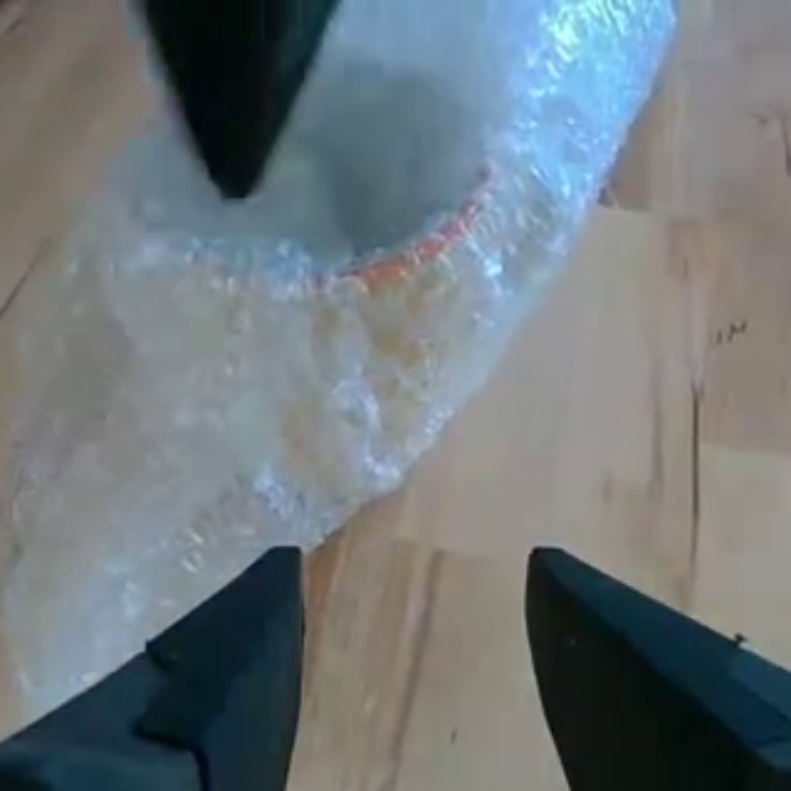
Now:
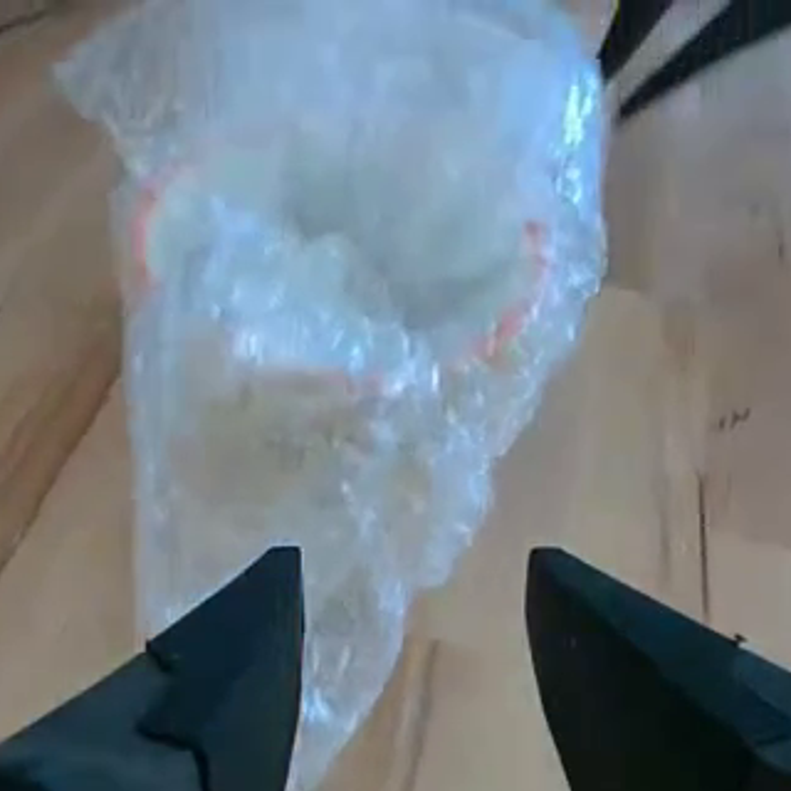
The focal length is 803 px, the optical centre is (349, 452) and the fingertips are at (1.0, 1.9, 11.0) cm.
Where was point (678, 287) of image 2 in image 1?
[682, 206]
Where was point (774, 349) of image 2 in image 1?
[777, 261]
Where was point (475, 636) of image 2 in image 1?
[477, 543]
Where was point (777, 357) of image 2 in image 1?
[779, 268]
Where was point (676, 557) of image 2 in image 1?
[668, 472]
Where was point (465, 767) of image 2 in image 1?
[466, 661]
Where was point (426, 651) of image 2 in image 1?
[430, 557]
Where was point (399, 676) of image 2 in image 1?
[403, 576]
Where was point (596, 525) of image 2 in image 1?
[591, 444]
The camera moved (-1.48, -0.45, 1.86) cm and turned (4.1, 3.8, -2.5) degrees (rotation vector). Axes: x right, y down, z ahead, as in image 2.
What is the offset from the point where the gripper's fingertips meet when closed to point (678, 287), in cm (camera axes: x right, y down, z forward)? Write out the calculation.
Same point in image 1: (682, 206)
Lens distortion: small
Without the rotation = (682, 206) rotated by (-4.1, -3.8, 2.5) degrees = (624, 286)
Parallax in x = 624 - 678 = -54 px
Pixels from centre = 624 - 349 = 275 px
Depth = (focal length × move right - pixels from centre × move ahead) / parallax = (803 × (-1.48) - 275 × 1.86) / (-54) = (-1188.44 - 511.5) / (-54) = -1699.94 / (-54) = 31.5 cm
Right of the camera = (x - centre x) × depth / focal length = (678 - 349) × 31.5 / 803 = 12.9 cm
Down from the camera = (y - centre y) × depth / focal length = (287 - 452) × 31.5 / 803 = -6.5 cm
From the fingertips = (right, down, depth) - fingertips = (12.9, -6.5, 31.5) - (1.0, 1.9, 11.0) = (11.9, -8.4, 20.5) cm
Between the fingers? no
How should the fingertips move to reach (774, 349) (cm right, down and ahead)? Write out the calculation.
Same point in image 1: (777, 261)
Lens distortion: small
Without the rotation = (777, 261) rotated by (-4.1, -3.8, 2.5) degrees = (712, 343)
Parallax in x = 712 - 774 = -62 px
Pixels from centre = 712 - 349 = 363 px
Depth = (focal length × move right - pixels from centre × move ahead) / parallax = (803 × (-1.48) - 363 × 1.86) / (-62) = (-1188.44 - 675.18) / (-62) = -1863.62 / (-62) = 30.1 cm
Right of the camera = (x - centre x) × depth / focal length = (774 - 349) × 30.1 / 803 = 15.9 cm
Down from the camera = (y - centre y) × depth / focal length = (349 - 452) × 30.1 / 803 = -3.9 cm
From the fingertips = (right, down, depth) - fingertips = (15.9, -3.9, 30.1) - (1.0, 1.9, 11.0) = (14.9, -5.8, 19.1) cm
Between the fingers? no
